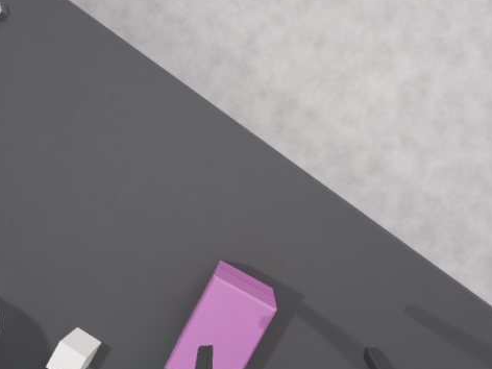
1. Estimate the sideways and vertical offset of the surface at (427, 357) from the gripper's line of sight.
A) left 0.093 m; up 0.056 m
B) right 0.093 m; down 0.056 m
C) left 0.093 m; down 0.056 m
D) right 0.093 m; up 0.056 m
B
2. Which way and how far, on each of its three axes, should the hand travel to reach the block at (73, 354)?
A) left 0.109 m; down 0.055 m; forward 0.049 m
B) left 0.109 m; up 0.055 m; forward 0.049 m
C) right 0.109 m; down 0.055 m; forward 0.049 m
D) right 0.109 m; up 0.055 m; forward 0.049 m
A
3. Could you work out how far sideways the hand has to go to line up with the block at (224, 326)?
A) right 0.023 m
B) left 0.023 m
B
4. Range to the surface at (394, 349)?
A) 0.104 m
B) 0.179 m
B
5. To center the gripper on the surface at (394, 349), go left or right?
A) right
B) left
A
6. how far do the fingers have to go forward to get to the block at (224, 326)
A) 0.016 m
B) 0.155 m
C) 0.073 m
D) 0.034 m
D
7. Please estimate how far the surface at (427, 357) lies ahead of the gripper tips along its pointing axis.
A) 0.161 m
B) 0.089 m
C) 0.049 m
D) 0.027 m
C
